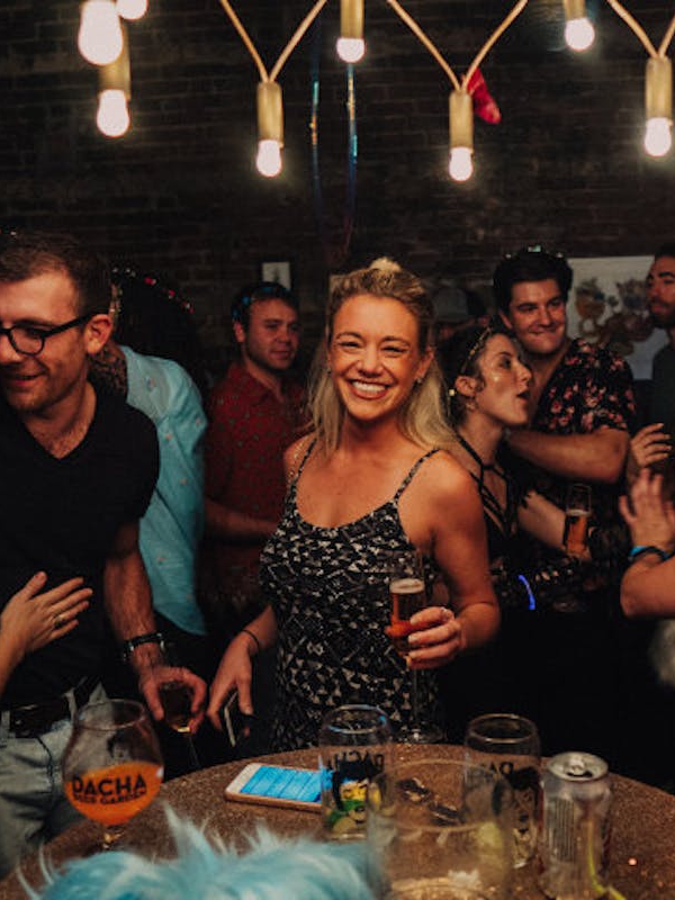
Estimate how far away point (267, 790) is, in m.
1.58
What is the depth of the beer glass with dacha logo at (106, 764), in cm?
134.5
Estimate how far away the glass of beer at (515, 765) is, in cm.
133.3
